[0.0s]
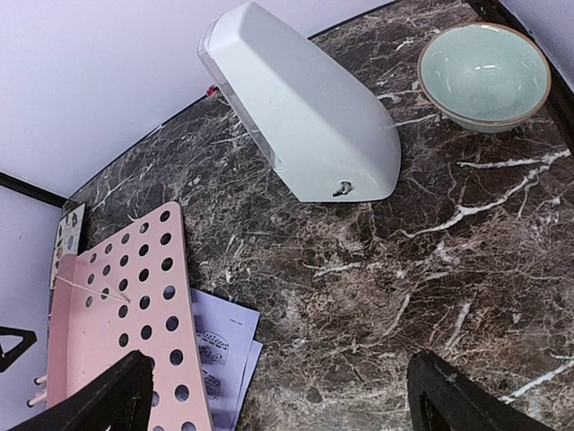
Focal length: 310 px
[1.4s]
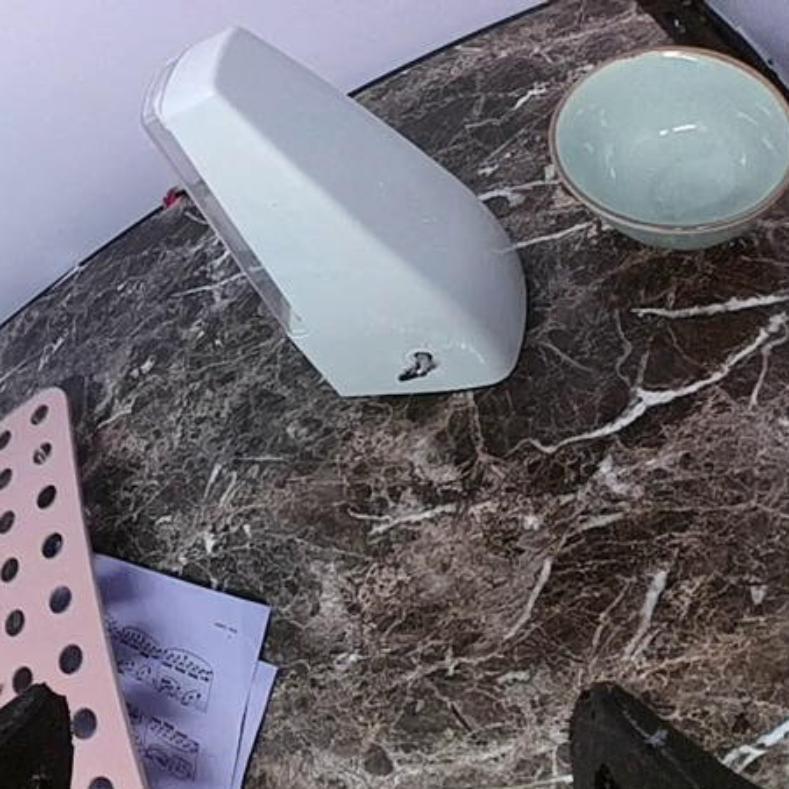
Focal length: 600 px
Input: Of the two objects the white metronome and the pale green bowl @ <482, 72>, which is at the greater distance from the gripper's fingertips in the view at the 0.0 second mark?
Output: the pale green bowl
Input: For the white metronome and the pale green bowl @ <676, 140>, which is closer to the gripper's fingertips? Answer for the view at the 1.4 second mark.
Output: the white metronome
